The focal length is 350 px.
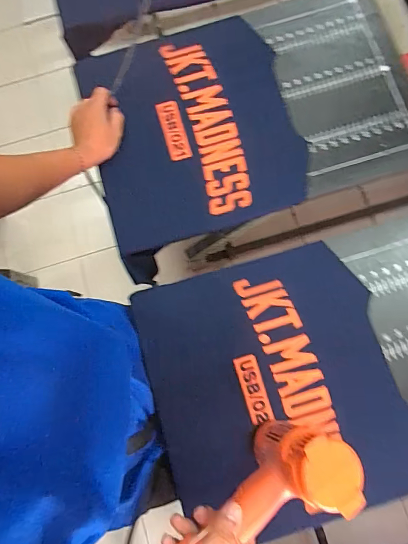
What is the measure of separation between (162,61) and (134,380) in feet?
1.980

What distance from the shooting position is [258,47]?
684mm

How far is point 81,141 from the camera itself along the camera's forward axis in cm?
61.7

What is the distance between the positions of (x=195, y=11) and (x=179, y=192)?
444 mm

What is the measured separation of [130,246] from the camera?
24.73 inches

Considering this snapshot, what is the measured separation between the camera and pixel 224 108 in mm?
661

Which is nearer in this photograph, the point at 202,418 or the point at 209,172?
the point at 202,418

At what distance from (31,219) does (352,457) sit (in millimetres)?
1652

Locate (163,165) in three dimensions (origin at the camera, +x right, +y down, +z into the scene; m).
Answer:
(-0.074, -0.193, 0.647)

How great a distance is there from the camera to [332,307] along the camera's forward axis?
0.577 meters

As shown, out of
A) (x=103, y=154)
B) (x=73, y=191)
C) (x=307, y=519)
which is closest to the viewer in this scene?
(x=307, y=519)

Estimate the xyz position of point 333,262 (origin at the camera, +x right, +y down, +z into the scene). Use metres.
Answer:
(0.214, -0.016, 0.587)

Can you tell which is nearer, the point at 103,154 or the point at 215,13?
the point at 103,154

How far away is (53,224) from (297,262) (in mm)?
1369

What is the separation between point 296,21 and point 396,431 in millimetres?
755

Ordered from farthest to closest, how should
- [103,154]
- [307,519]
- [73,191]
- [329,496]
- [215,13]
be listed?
[73,191], [215,13], [103,154], [307,519], [329,496]

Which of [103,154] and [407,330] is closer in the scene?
[407,330]

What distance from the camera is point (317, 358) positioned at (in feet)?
1.845

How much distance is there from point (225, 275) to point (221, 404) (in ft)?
0.678

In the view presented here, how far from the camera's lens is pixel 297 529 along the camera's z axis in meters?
0.517

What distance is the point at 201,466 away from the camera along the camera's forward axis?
0.532 m

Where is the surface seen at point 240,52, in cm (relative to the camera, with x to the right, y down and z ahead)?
(7.0, -41.9, 67.9)

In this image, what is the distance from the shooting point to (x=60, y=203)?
64.25 inches
